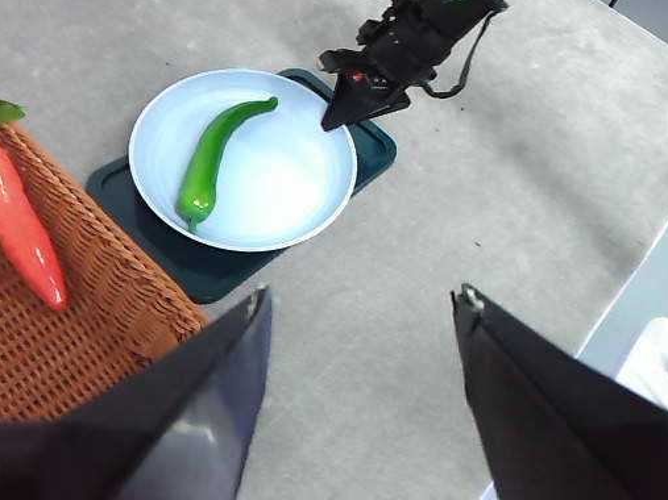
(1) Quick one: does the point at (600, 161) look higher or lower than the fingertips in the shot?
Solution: higher
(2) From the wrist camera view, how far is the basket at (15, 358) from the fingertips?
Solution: 38.9 centimeters
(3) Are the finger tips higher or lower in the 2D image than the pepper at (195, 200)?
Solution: lower
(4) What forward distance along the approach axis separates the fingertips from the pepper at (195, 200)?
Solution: 36.8 centimeters
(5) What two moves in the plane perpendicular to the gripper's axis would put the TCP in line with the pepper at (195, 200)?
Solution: 14.6 centimeters to the left, then 12.0 centimeters down
